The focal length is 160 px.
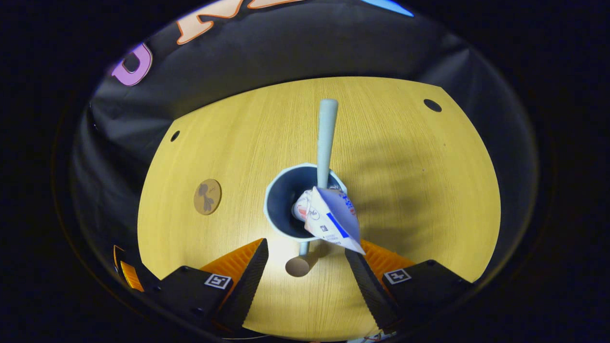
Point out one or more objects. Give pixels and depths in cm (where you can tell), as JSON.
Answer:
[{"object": "white toothpaste tube", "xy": [333, 217]}, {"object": "light toothbrush", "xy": [326, 137], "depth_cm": 10.9}, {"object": "pale cup", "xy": [277, 191], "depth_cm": 15.6}, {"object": "wooden desktop", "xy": [405, 191], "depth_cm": 20.0}, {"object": "round brown coaster", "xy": [207, 196], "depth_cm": 26.6}]

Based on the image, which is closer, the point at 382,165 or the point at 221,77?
the point at 382,165

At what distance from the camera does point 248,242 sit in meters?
0.21

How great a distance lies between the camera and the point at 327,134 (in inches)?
4.22

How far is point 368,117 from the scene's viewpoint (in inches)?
10.84

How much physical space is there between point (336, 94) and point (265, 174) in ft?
0.88

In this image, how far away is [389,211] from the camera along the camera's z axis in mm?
193

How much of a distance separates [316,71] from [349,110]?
0.689ft

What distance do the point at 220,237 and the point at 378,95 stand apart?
1.578 ft

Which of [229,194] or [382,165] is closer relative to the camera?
[382,165]

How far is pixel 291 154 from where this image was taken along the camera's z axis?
27.4 cm

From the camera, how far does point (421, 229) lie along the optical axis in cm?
16.7

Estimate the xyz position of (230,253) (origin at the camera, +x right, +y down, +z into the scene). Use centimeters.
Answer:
(-6.4, 7.8, 10.3)

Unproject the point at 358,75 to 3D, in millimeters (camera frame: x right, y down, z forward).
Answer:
(161, -334, 367)

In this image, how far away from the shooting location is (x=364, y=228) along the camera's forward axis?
7.55 inches

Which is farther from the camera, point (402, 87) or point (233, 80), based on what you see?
point (233, 80)

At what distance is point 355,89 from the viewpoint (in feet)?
1.07

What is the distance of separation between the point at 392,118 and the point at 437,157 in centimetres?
12.7
